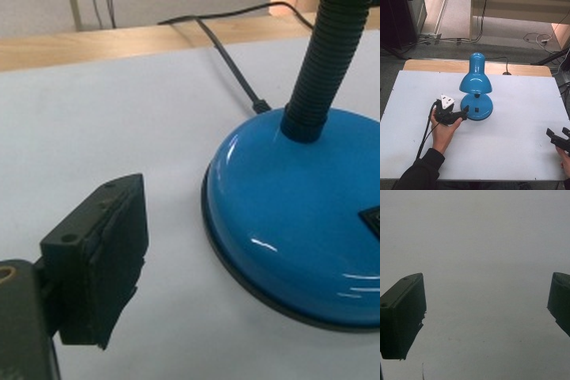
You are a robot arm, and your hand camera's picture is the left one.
Q: I'd like the distance from the camera to the spot at pixel (201, 196).
A: approx. 19.3 cm
Q: I'd like the distance from the camera to the spot at pixel (154, 336).
A: approx. 14.4 cm
Q: I'd like the distance from the camera to the spot at pixel (250, 151).
A: approx. 18.5 cm
Q: I'd like the distance from the camera to the spot at pixel (362, 159).
A: approx. 18.0 cm
Q: I'd like the distance from the camera to the spot at pixel (76, 108).
A: approx. 25.1 cm
Q: I'd like the distance from the camera to the spot at pixel (276, 178).
A: approx. 17.1 cm
Q: what is distance of the spot at pixel (333, 176) to the camera
A: approx. 17.1 cm
